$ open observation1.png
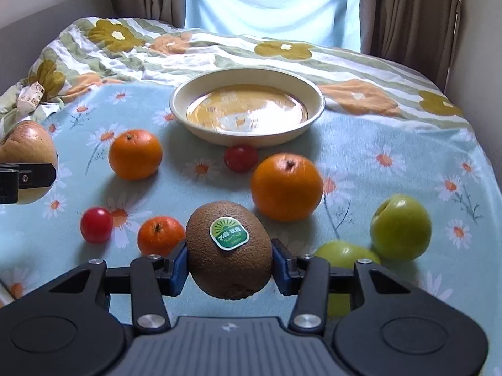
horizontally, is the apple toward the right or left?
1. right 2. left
1
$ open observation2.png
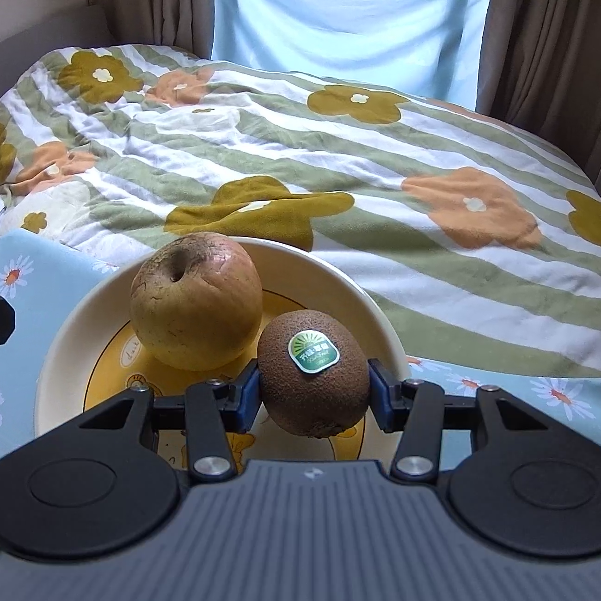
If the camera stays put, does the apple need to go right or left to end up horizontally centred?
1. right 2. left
1
